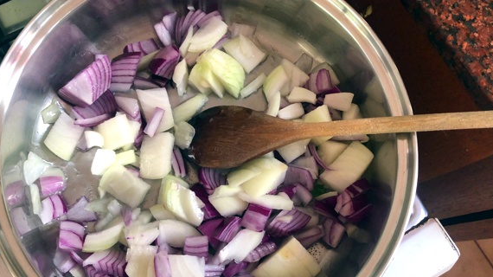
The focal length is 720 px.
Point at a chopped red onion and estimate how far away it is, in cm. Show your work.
Position in the image: (88, 83)
Opposite edges: (67, 101), (110, 64)
Size in pixels = √((110 − 67)² + (101 − 64)²) = 57 px
Actual size ≈ 3.1 cm
Depth = focal length × actual size ÷ size in pixels = 720 × 3.1 ÷ 57 = 39.2 cm
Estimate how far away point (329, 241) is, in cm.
39.6
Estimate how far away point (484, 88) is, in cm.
34.1
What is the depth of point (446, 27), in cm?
34.8
